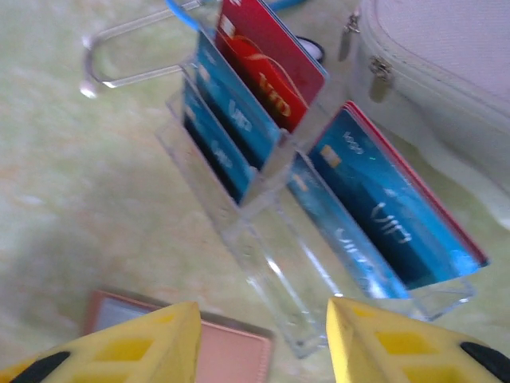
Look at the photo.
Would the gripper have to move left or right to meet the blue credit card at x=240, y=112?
left
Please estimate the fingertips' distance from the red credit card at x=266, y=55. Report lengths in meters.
around 0.134 m
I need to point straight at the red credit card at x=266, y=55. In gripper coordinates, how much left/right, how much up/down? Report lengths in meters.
right by 0.003 m, up by 0.069 m
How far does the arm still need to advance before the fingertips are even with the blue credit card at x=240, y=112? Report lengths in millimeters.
around 122 mm
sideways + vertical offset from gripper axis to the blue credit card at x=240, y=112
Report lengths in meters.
left by 0.012 m, up by 0.037 m
